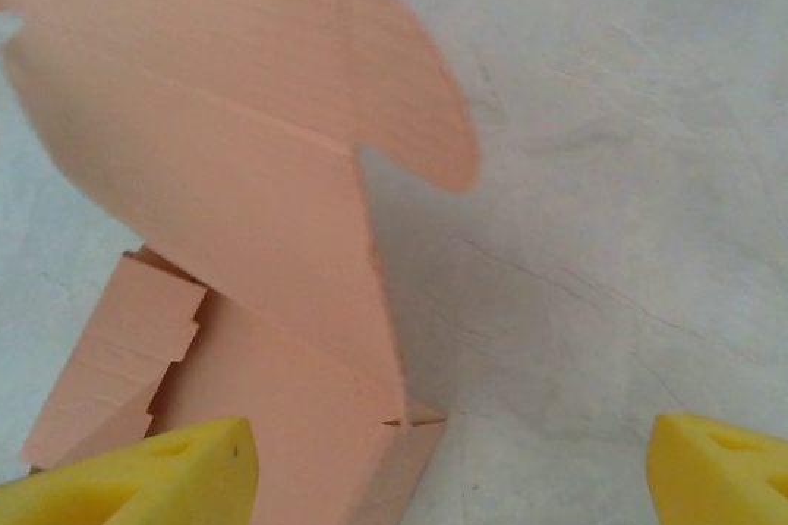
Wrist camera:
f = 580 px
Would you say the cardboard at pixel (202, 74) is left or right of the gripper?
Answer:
Left, as far as I can tell.
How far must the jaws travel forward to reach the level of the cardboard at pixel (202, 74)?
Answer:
About 6.7 centimetres, forward only.
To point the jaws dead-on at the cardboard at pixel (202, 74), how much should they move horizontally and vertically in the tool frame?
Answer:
Shift 5.7 centimetres to the left and 4.6 centimetres up.
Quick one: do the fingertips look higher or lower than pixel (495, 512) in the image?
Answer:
The fingertips are higher in the image.
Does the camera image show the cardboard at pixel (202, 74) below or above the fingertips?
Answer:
The cardboard at pixel (202, 74) appears above the fingertips in the camera image.
